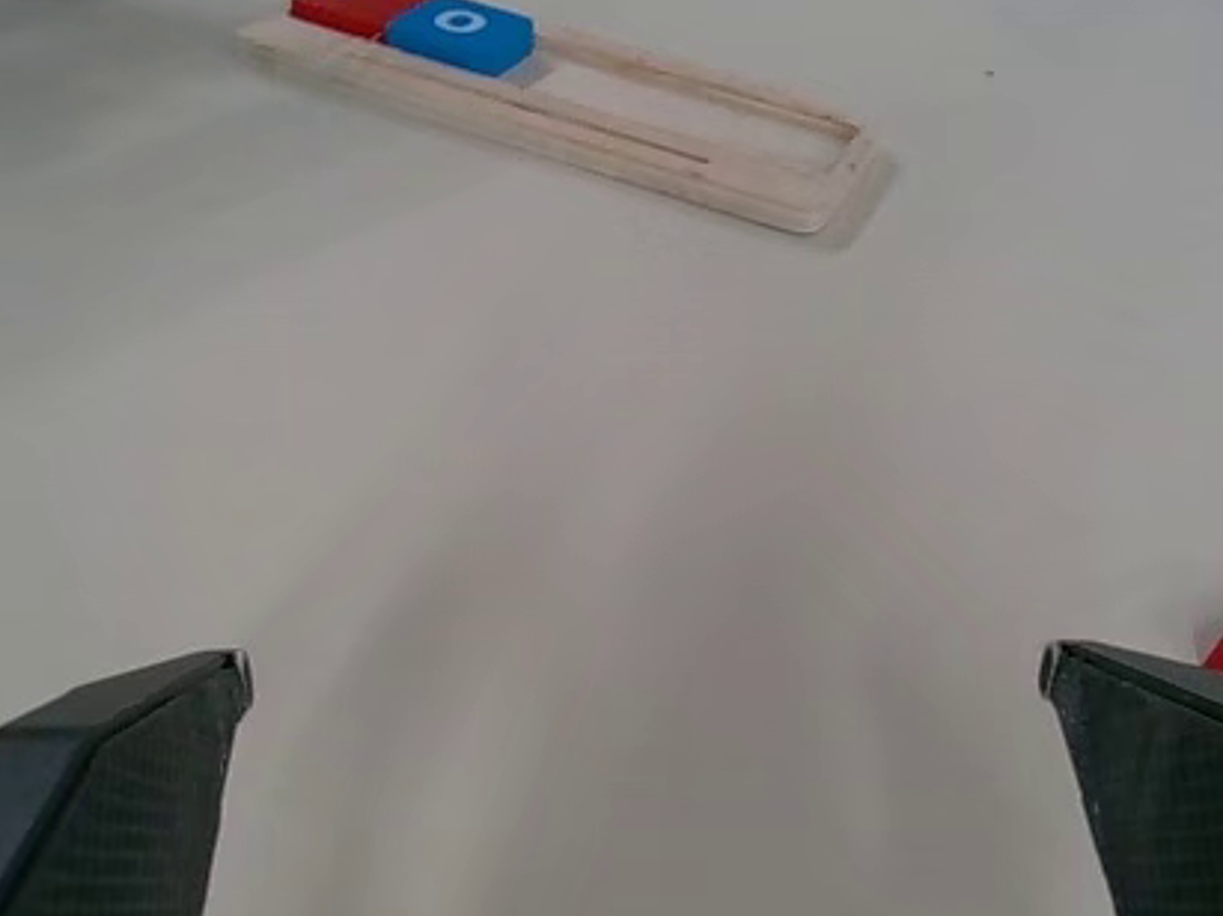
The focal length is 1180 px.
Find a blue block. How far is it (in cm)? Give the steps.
Pixel: (483, 40)
Endpoints: (405, 15), (530, 53)
Size in pixels = sqrt((530 - 405)^2 + (53 - 15)^2) = 131 px
Real size: about 3.5 cm
Distance from the camera = focal length * real size / size in pixels = 1180 * 3.5 / 131 = 31.5 cm
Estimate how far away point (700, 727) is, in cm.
18.2
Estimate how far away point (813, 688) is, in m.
0.188
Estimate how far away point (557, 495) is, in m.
0.214
